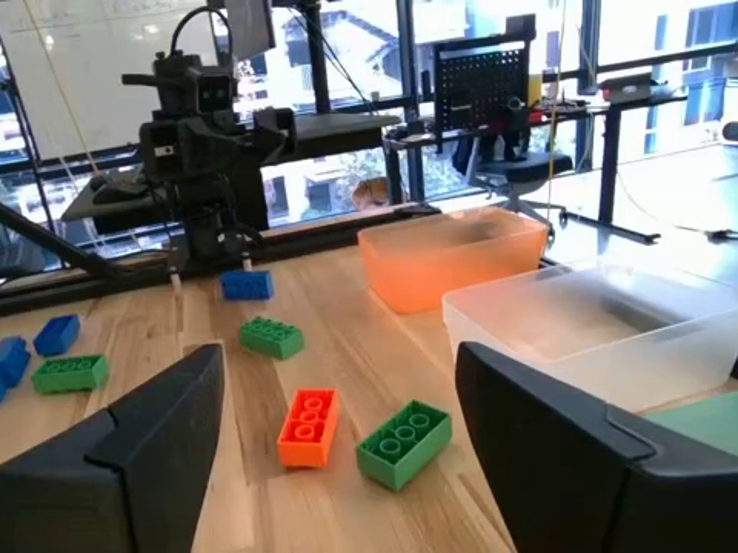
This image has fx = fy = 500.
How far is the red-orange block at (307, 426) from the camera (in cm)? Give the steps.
Physical size ≈ 3.6 cm
Edges: (284, 421), (332, 433)
Size in the image = √((332 - 284)² + (433 - 421)²) = 49 px
Depth = focal length × physical size / size in the image = 500 × 3.6 / 49 = 36.7 cm
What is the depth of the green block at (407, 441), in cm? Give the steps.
Physical size ≈ 6.8 cm
Edges: (368, 477), (440, 412)
Size in the image = √((440 - 368)² + (477 - 412)²) = 97 px
Depth = focal length × physical size / size in the image = 500 × 6.8 / 97 = 35.1 cm
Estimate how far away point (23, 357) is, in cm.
53.6
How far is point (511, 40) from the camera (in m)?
2.41
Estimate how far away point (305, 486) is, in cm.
32.9
